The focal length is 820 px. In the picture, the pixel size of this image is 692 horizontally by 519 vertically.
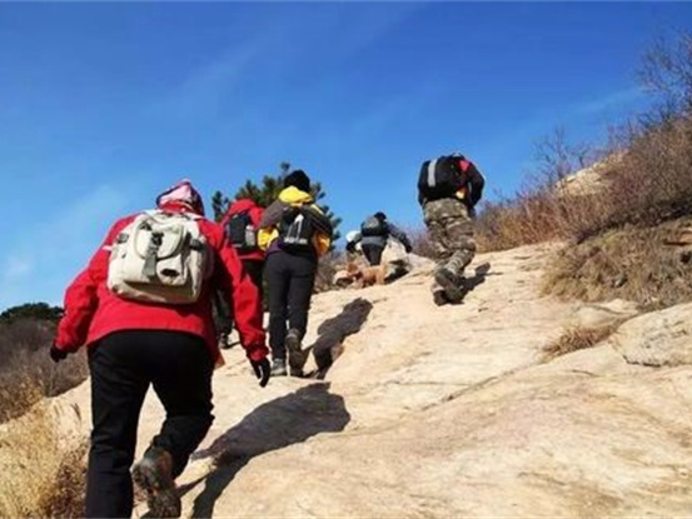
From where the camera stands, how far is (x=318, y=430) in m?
6.25

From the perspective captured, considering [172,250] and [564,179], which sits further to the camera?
[564,179]

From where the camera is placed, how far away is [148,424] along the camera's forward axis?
6.65m

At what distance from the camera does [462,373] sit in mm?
7000

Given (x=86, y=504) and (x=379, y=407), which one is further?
(x=379, y=407)

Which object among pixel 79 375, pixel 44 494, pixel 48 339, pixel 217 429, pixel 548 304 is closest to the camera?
pixel 44 494

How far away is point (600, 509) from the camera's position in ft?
12.9

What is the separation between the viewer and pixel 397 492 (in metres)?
4.25

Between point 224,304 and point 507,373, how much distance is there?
4.23 metres

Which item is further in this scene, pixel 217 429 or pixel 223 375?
pixel 223 375

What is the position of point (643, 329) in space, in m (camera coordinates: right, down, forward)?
(2.18, 0.51, 6.04)

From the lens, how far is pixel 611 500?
4.01m

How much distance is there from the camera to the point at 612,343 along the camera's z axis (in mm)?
6187

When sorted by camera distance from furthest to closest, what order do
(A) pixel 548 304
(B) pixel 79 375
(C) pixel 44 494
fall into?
1. (B) pixel 79 375
2. (A) pixel 548 304
3. (C) pixel 44 494

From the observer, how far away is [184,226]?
4475mm

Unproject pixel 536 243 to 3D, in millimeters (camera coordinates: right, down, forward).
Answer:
(2737, -234, 11860)

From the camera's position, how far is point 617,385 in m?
5.24

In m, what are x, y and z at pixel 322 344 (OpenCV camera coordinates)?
(-0.26, 0.94, 9.08)

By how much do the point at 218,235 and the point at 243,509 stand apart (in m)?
1.53

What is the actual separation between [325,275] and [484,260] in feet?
16.6

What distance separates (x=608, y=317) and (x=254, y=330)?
12.6 feet

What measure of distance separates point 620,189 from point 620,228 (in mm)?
717

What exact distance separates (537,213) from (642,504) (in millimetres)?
8705
